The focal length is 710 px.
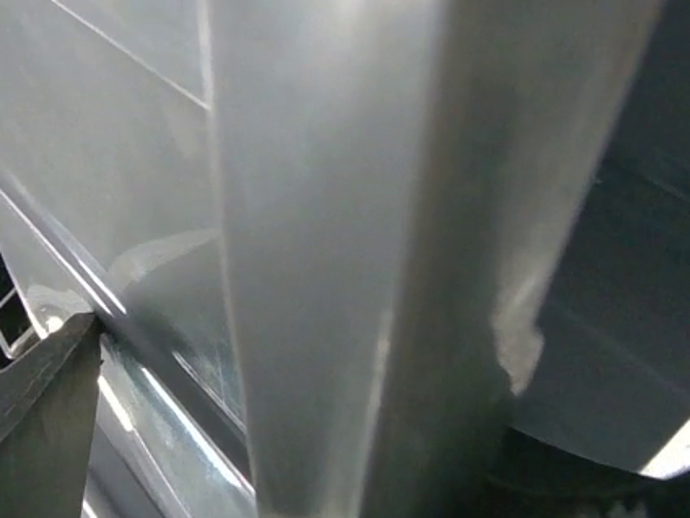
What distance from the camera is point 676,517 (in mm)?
44

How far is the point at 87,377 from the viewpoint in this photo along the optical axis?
12.4cm

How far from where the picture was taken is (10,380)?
0.10 meters

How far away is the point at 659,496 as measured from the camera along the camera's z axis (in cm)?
4.5

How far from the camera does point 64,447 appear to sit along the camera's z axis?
0.10 meters

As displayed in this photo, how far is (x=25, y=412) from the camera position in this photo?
85 millimetres
